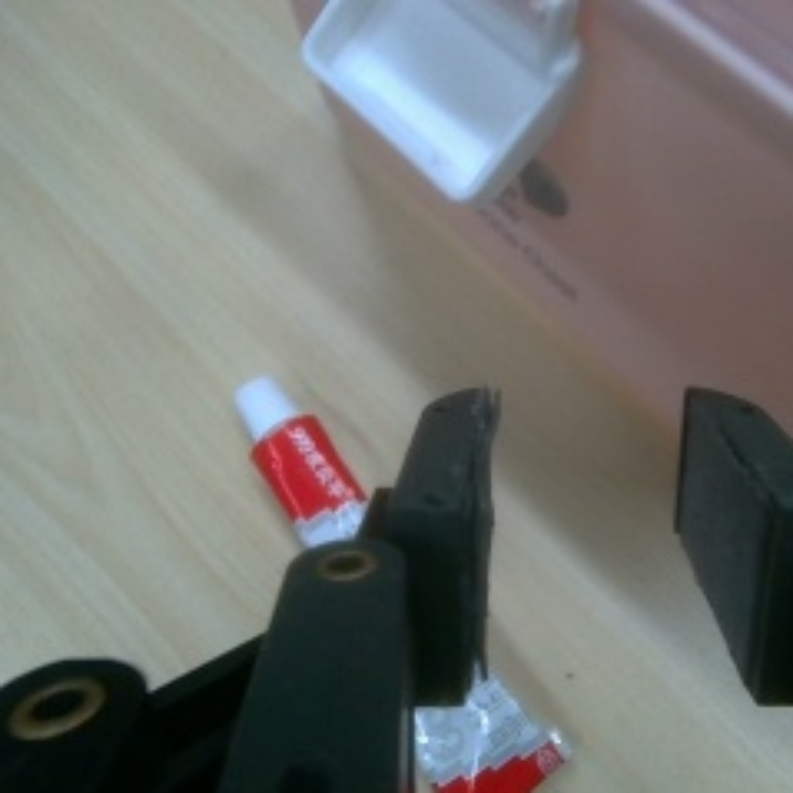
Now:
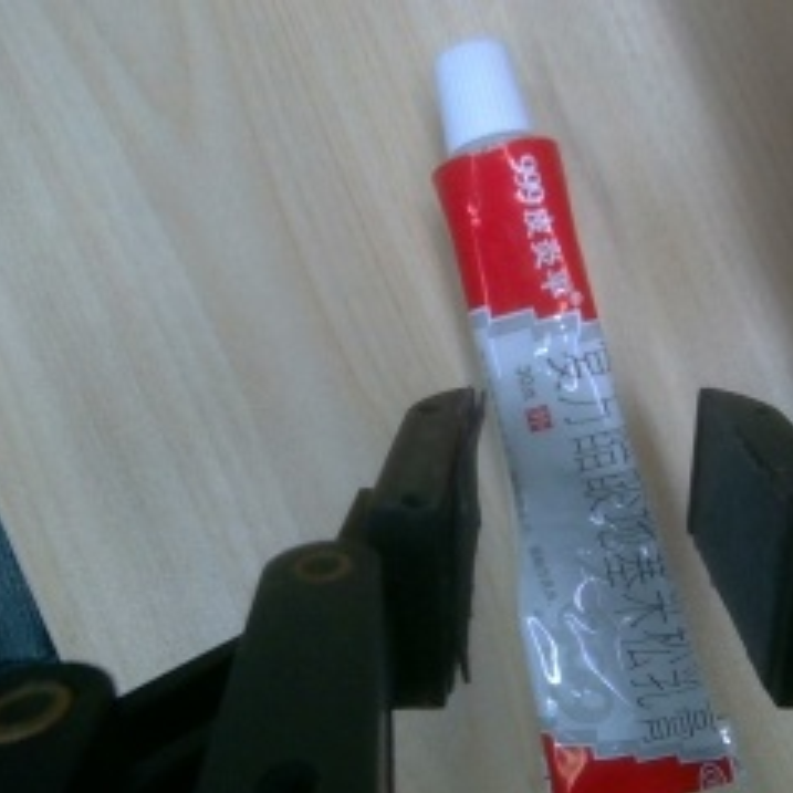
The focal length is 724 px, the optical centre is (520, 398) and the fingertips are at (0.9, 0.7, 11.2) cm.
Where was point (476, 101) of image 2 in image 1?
[263, 410]
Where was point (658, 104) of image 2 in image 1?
[375, 376]
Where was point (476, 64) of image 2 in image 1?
[257, 391]
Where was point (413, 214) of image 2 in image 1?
[250, 488]
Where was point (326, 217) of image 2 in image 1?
[196, 509]
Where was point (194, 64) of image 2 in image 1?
[90, 449]
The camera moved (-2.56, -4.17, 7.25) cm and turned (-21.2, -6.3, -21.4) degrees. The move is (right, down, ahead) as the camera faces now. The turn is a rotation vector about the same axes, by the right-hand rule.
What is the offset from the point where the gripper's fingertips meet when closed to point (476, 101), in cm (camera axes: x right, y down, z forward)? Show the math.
In image 1: (263, 410)
Lens distortion: small
Corrected for the turn = (263, 410) rotated by (21.2, 6.3, 21.4) degrees = (396, 53)
Disparity in x = 396 - 476 = -80 px
Pixels from centre = 396 - 520 = -124 px
Depth = (focal length · move right - pixels from centre · move ahead) / disparity = (724 · (-2.56) - (-124) · 7.25) / (-80) = (-1853.44 - (-899)) / (-80) = -954.44 / (-80) = 11.9 cm
Right of the camera = (x - centre x) · depth / focal length = (476 - 520) · 11.9 / 724 = -0.7 cm
Down from the camera = (y - centre y) · depth / focal length = (101 - 398) · 11.9 / 724 = -4.9 cm
From the fingertips = (right, down, depth) - fingertips = (-0.7, -4.9, 11.9) - (0.9, 0.7, 11.2) = (-1.6, -5.6, 0.7) cm
If I closed now, would that point be between the fingertips? no
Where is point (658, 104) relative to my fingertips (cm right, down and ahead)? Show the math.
In image 1: (375, 376)
Lens distortion: small
Corrected for the turn = (375, 376) rotated by (21.2, 6.3, 21.4) degrees = (518, 58)
Disparity in x = 518 - 658 = -140 px
Pixels from centre = 518 - 520 = -2 px
Depth = (focal length · move right - pixels from centre · move ahead) / disparity = (724 · (-2.56) - (-2) · 7.25) / (-140) = (-1853.44 - (-14.5)) / (-140) = -1838.94 / (-140) = 13.1 cm
Right of the camera = (x - centre x) · depth / focal length = (658 - 520) · 13.1 / 724 = 2.5 cm
Down from the camera = (y - centre y) · depth / focal length = (104 - 398) · 13.1 / 724 = -5.3 cm
From the fingertips = (right, down, depth) - fingertips = (2.5, -5.3, 13.1) - (0.9, 0.7, 11.2) = (1.6, -6.0, 1.9) cm
If I closed now, would that point be between the fingertips? no
